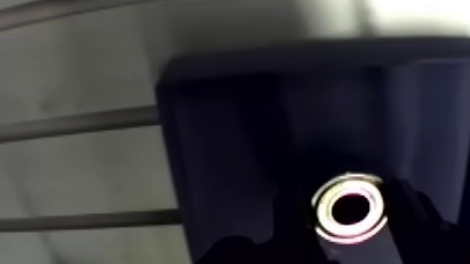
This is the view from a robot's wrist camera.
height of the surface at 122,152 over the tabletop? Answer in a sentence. Measured up from the tabletop, the surface at 122,152 is at 0.0 cm.
